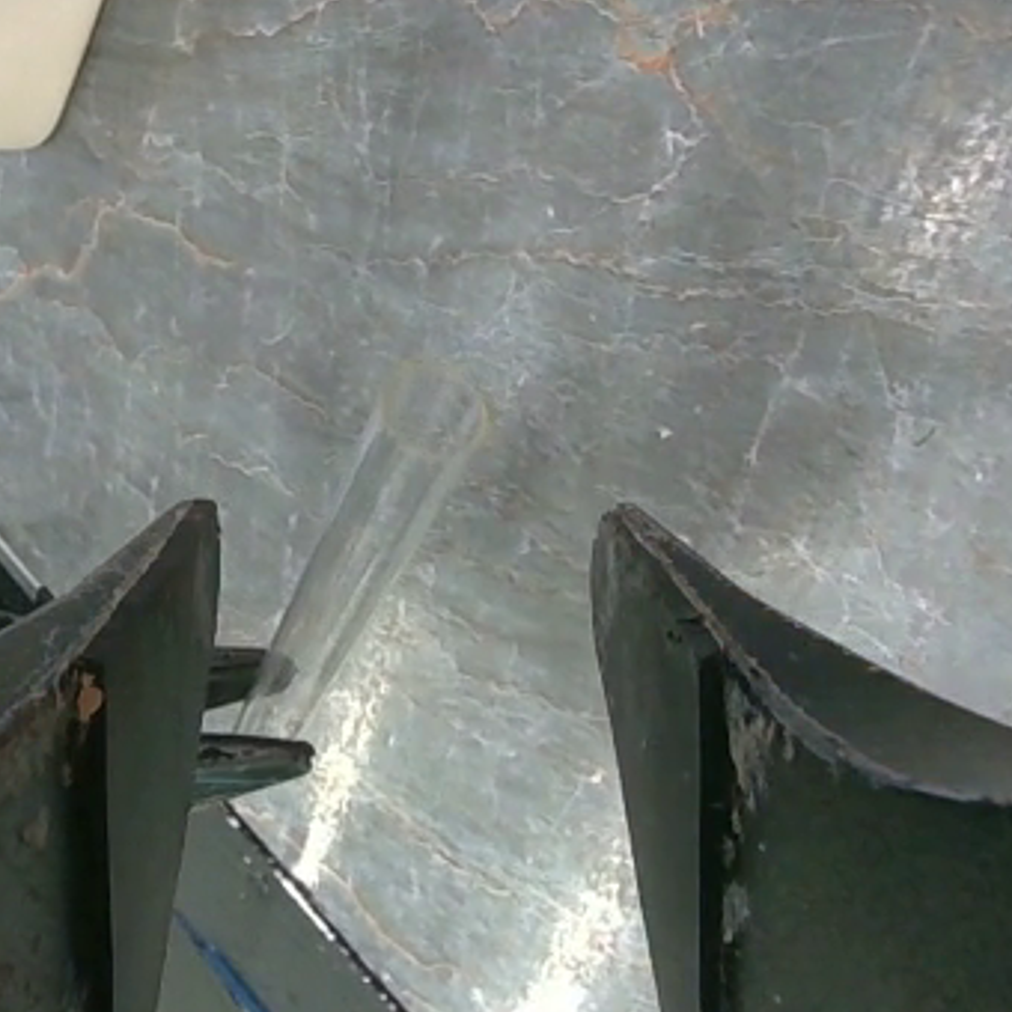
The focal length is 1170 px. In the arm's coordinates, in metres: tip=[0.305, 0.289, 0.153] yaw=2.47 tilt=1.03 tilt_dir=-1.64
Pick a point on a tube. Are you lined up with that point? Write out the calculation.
Tube: pixel (418, 442)
Going straight down, the gripper lands at: (847, 418)
Error right in the picture: about -0.126 m
Error up in the picture: about -0.016 m
Picture right, in the arm's axes = (cos(yaw), sin(yaw)) = (cos(2.47), sin(2.47)) = (-0.783, 0.622)
Picture up, in the arm's axes = (-sin(yaw), cos(yaw)) = (-0.622, -0.783)
Move = error right * picture right + error up * picture up = -0.126 * (-0.783, 0.622) + (-0.016) * (-0.622, -0.783) = (0.109, -0.066) m
Goal = tip + move = (0.305, 0.289) + (0.109, -0.066) = (0.414, 0.223) m
Length of the move = sqrt(0.109^2 + (-0.066)^2) = 0.127 m
Lined up (within 0.02 m)? 0.127 >= 0.02, so no
